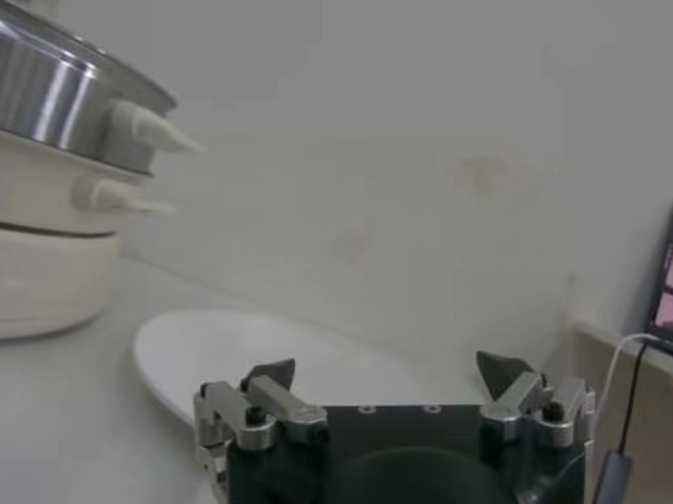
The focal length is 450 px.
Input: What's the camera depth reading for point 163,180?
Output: 717 mm
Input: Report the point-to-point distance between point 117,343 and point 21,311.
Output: 88 mm
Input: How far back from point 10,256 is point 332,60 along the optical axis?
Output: 385 mm
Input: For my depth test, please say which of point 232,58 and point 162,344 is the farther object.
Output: point 232,58
